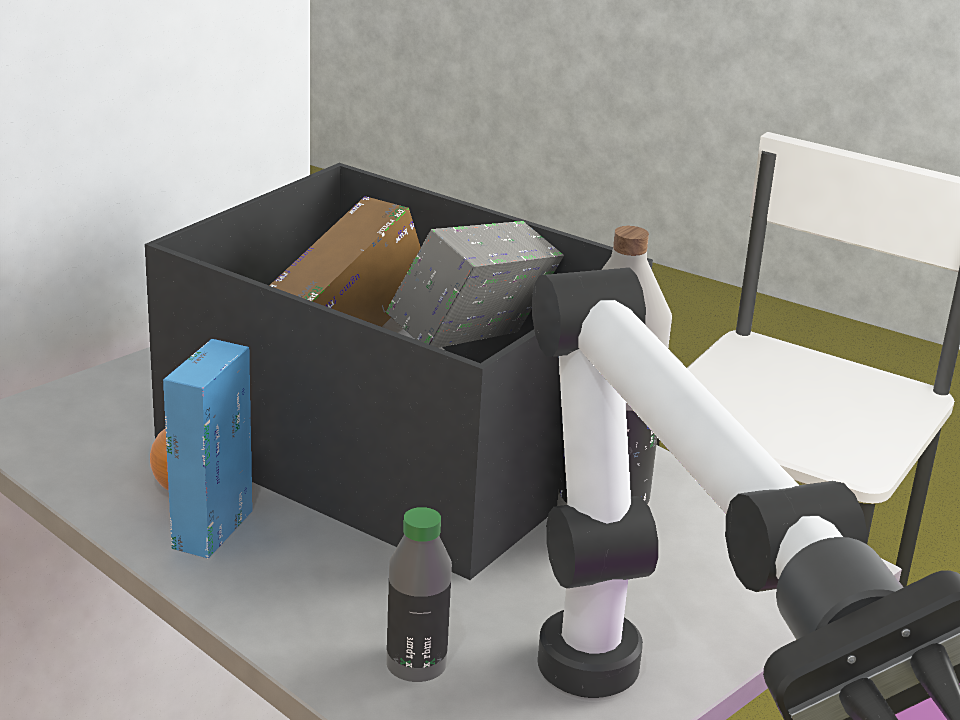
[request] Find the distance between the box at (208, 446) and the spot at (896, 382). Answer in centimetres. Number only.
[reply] 171
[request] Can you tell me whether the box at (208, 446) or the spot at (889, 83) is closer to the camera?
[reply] box at (208, 446)
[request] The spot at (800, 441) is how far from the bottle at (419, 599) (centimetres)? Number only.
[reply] 145
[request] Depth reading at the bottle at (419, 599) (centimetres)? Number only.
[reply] 126
